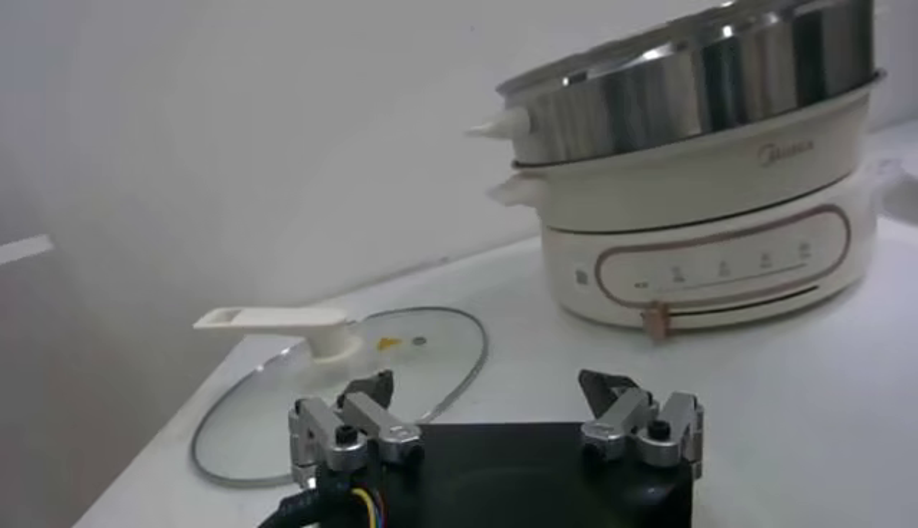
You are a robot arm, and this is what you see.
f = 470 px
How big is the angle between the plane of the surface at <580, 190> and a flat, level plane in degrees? about 89°
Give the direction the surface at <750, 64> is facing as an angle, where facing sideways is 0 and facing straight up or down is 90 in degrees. about 2°
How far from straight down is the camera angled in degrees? about 74°
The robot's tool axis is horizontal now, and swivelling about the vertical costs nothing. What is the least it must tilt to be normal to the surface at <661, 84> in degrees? about 3°
